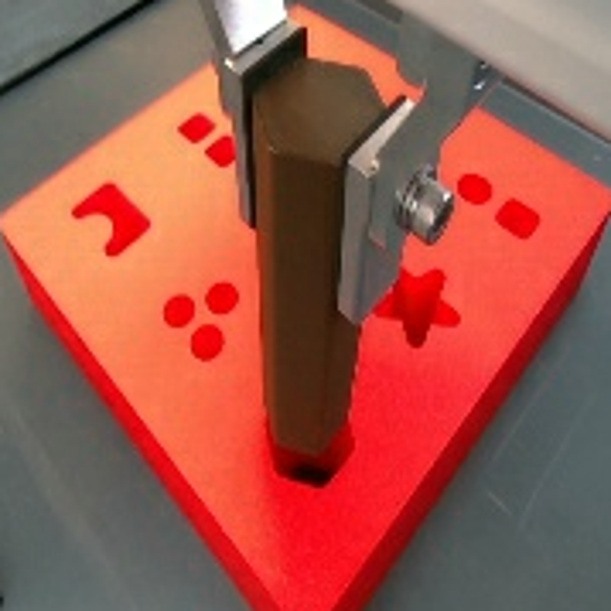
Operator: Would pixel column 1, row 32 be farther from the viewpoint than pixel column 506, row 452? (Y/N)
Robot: Y
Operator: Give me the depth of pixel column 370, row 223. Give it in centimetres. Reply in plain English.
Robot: From the viewpoint of this photo, pixel column 370, row 223 is 12.3 cm away.
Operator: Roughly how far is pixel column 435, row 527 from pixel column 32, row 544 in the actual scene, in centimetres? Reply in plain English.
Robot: The estimated distance from pixel column 32, row 544 to pixel column 435, row 527 is 18.5 cm.
